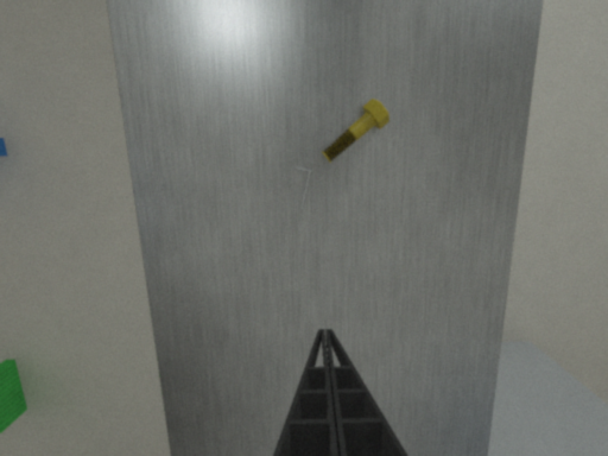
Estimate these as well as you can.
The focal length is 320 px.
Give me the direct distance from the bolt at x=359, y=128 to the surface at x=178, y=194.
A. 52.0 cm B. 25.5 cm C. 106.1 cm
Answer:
B.
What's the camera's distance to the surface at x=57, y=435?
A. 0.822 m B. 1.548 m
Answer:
B.
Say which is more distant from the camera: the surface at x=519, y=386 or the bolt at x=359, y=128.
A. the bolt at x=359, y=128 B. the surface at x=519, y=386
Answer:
B.
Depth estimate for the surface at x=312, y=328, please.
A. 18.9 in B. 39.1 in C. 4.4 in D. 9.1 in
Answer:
A.
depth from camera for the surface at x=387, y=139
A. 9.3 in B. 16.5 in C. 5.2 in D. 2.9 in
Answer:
B.
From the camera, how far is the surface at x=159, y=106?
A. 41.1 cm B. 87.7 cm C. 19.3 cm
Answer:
A.
